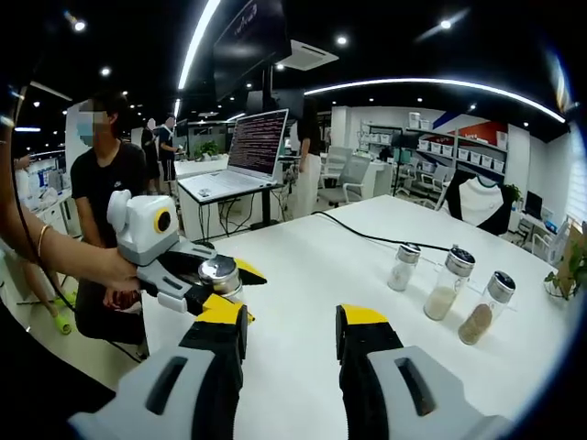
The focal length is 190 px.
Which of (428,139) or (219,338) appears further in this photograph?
(428,139)

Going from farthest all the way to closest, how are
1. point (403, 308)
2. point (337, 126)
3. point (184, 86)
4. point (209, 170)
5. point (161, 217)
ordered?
point (337, 126) > point (184, 86) > point (209, 170) > point (403, 308) > point (161, 217)

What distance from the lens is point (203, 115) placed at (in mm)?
4647

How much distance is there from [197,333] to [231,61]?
0.844 m

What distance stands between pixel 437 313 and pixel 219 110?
6.096m

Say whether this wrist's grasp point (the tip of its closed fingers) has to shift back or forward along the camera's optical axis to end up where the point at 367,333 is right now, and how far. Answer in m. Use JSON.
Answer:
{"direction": "back", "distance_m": 0.061}

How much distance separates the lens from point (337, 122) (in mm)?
5564

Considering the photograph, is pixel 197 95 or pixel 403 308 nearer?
pixel 403 308

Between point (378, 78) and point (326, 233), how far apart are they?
4.228m

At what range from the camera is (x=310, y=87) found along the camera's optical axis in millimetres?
4206

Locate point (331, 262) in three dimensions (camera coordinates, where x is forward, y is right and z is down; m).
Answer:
(0.422, 0.092, 0.097)

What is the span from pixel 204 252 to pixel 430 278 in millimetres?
457

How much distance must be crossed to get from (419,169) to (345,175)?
3.222m

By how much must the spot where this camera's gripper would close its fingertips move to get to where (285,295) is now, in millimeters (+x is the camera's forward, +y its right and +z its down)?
(195, -20, 79)

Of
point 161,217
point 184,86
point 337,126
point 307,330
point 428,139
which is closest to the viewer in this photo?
point 161,217

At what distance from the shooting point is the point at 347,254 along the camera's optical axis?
1.491ft

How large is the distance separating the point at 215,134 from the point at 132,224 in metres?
5.531

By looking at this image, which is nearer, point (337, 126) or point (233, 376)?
point (233, 376)

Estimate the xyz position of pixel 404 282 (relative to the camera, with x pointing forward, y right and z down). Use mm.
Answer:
(314, 219, 122)

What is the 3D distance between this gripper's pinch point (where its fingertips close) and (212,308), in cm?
9.0

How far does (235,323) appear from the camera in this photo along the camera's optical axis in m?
0.082

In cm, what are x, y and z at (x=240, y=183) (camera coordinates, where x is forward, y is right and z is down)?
(60.1, -16.1, -11.6)

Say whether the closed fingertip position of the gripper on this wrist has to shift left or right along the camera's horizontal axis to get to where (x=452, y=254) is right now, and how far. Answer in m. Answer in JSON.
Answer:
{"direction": "right", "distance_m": 0.242}

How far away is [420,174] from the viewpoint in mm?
3851

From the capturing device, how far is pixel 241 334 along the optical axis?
0.083 meters

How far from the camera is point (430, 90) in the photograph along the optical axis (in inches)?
119.49

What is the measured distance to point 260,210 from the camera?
2.124 m
